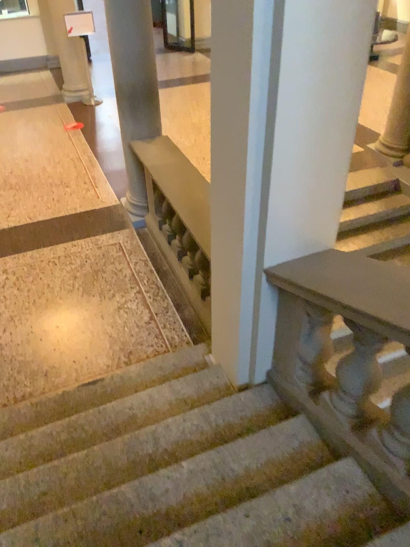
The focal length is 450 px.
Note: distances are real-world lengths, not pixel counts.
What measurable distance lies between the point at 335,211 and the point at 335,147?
0.93 feet

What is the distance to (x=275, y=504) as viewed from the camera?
174cm

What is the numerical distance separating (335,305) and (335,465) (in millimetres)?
755

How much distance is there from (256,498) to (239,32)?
1.79 meters

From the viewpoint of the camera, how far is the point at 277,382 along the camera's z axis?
2363 millimetres

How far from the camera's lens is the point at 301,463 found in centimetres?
197

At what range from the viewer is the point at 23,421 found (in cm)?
265

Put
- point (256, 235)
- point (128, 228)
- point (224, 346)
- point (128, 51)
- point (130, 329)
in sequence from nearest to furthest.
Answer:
1. point (256, 235)
2. point (224, 346)
3. point (130, 329)
4. point (128, 51)
5. point (128, 228)

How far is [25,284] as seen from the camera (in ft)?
13.0

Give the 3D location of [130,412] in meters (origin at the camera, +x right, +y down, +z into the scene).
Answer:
(-0.42, 0.82, 2.58)

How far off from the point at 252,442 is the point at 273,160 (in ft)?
4.19

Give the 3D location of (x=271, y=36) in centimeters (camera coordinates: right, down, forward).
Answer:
(22, -77, 150)

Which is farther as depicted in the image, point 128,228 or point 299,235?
point 128,228

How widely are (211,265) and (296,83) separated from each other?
111 centimetres

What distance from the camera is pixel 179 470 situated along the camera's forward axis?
77.2 inches

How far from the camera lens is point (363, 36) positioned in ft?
5.24

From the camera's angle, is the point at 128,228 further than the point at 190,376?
Yes

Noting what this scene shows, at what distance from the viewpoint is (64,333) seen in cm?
348

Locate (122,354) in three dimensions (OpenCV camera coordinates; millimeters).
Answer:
(-600, 633, 3293)

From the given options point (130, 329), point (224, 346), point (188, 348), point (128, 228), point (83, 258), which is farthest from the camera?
point (128, 228)

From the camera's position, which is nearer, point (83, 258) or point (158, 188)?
point (158, 188)

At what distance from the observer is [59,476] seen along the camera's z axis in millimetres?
2100

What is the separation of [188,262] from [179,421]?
154 centimetres
